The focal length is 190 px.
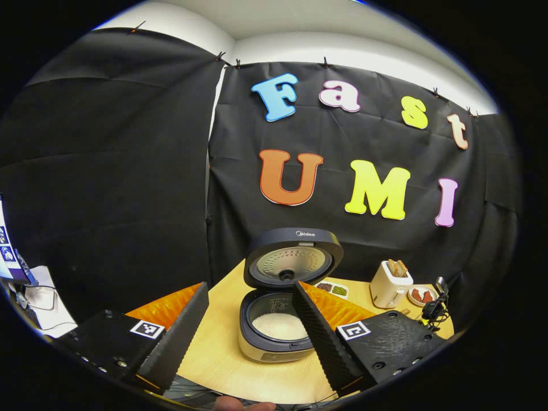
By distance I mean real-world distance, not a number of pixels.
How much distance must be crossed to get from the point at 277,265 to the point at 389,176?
0.746 meters

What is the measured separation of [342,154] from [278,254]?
0.687 m

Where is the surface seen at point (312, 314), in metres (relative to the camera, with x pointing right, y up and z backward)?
(0.026, -0.079, -0.096)

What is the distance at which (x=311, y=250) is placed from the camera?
37.3 centimetres

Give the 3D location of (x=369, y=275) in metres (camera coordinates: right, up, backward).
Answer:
(0.511, -0.414, -0.807)

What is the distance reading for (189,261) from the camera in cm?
92.3

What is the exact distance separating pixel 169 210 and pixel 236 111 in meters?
0.704

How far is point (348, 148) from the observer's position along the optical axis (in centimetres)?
81.4

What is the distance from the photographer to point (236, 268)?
78.6cm

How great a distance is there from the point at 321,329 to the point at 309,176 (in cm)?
84.4

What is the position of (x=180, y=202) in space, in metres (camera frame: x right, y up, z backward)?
(-0.462, 0.019, -0.815)

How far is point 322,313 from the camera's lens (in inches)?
3.63

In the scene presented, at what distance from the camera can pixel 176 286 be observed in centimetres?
84.4

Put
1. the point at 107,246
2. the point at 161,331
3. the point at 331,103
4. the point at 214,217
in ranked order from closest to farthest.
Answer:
1. the point at 161,331
2. the point at 107,246
3. the point at 331,103
4. the point at 214,217

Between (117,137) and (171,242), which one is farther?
(171,242)

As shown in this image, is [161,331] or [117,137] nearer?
[161,331]

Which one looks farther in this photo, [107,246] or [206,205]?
[206,205]

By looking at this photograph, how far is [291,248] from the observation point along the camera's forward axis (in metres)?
0.360

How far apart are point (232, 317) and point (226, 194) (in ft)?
2.234

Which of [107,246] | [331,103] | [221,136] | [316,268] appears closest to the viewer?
[316,268]

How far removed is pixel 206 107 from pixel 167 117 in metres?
0.257

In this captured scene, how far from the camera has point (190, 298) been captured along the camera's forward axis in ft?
0.341

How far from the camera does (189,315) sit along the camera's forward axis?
0.088 meters
